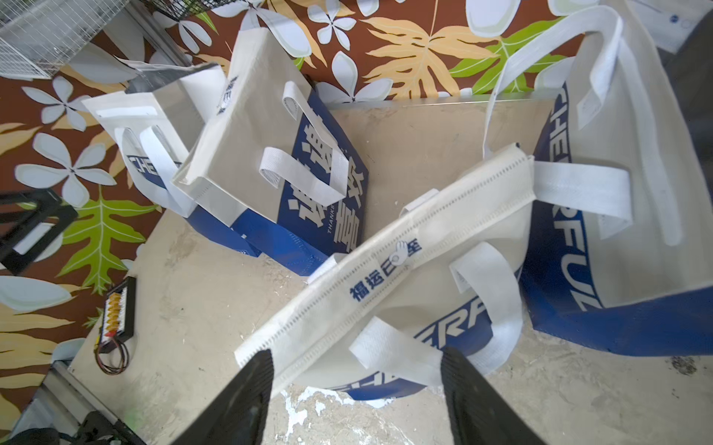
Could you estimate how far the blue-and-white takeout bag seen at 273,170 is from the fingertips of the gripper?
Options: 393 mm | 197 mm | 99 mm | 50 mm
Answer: 197 mm
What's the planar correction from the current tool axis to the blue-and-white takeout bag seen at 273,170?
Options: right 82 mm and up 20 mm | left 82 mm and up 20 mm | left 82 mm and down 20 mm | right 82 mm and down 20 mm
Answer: left 82 mm and up 20 mm
